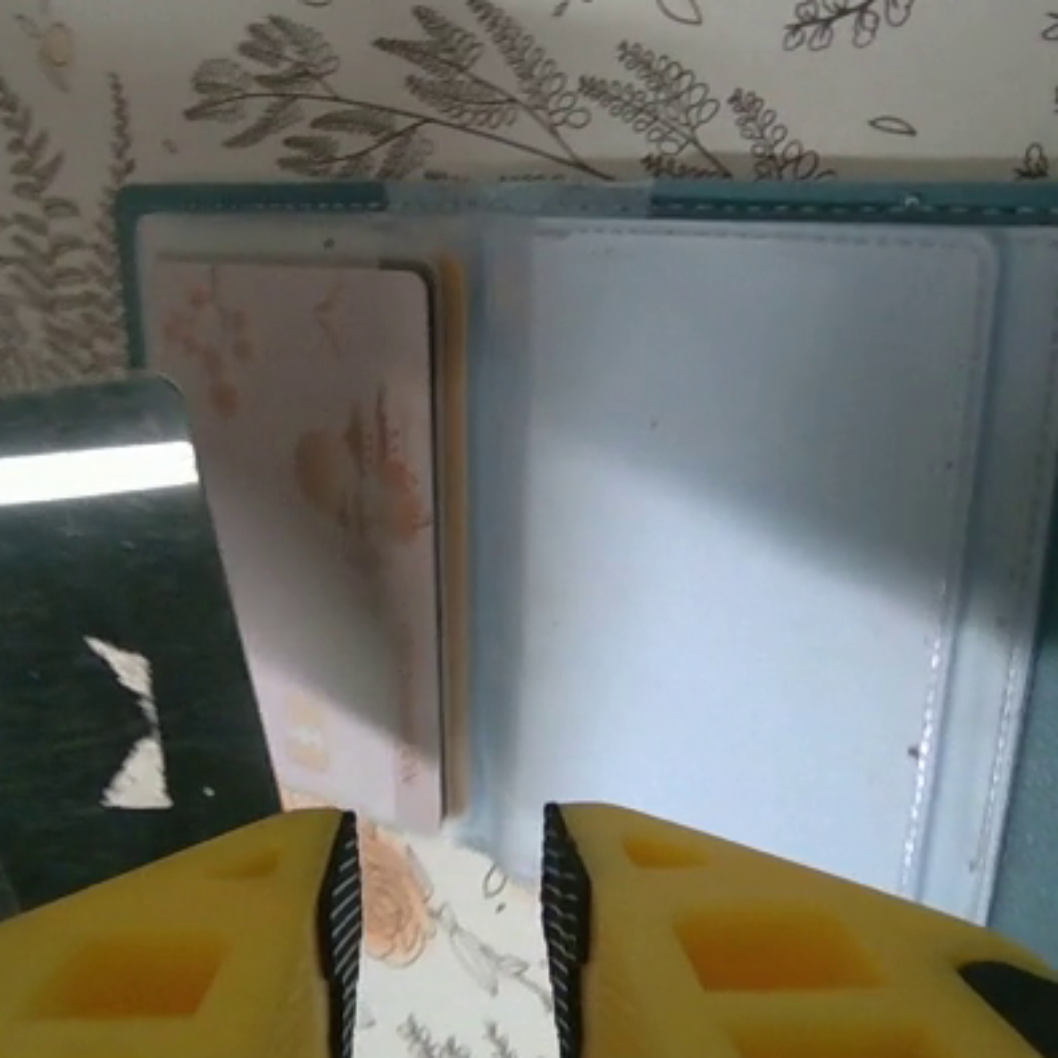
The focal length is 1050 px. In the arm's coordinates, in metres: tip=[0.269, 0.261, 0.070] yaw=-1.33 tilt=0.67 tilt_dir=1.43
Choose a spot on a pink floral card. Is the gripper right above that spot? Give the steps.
Pink floral card: pixel (312, 537)
Going straight down, the gripper lands at: (674, 669)
Error right in the picture ≈ -0.056 m
Error up in the picture ≈ 0.010 m
Picture right, in the arm's axes = (cos(yaw), sin(yaw)) = (cos(-1.33), sin(-1.33)) = (0.238, -0.971)
Picture up, in the arm's axes = (-sin(yaw), cos(yaw)) = (0.971, 0.238)
Move = error right × picture right + error up × picture up = -0.056 × (0.238, -0.971) + 0.010 × (0.971, 0.238) = (-0.004, 0.057) m
New position = tip + move = (0.269, 0.261) + (-0.004, 0.057) = (0.265, 0.318) m
Length of the move = √((-0.004)² + 0.057²) = 0.057 m
Lined up (within 0.02 m)? 0.057 ≥ 0.02, so no
